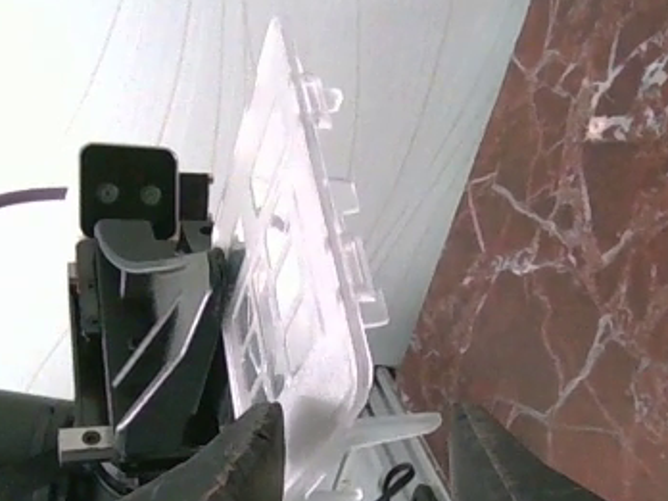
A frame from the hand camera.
- distance from camera to the point at (4, 444)?
[A] 31.2 cm [B] 15.7 cm [C] 7.9 cm
- A
- distance from camera to the plate at (300, 271)?
[A] 5.8 cm [B] 16.2 cm [C] 11.5 cm [D] 8.2 cm
- B
- distance from camera to the point at (442, 217)?
[A] 74.6 cm [B] 128.8 cm
- A
- distance from camera to the point at (601, 137)?
[A] 49.4 cm [B] 86.0 cm [C] 28.3 cm
- A
- distance from camera to the point at (240, 71)?
[A] 69.8 cm [B] 46.0 cm [C] 105.9 cm
- A
- distance from camera to the point at (125, 459)?
[A] 81.9 cm [B] 12.7 cm [C] 44.0 cm [D] 23.6 cm
- D
- From the point at (4, 444), how far is the plate at (300, 271)?
[A] 9.9 cm [B] 45.5 cm [C] 21.2 cm [D] 4.6 cm
- C
